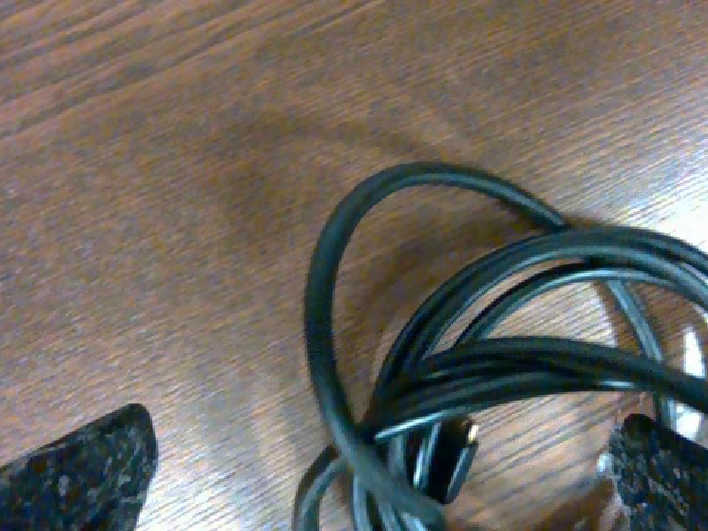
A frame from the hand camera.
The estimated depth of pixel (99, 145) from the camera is 5.2 inches.
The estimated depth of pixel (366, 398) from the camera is 5.6 inches.
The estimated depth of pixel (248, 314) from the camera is 5.4 inches.
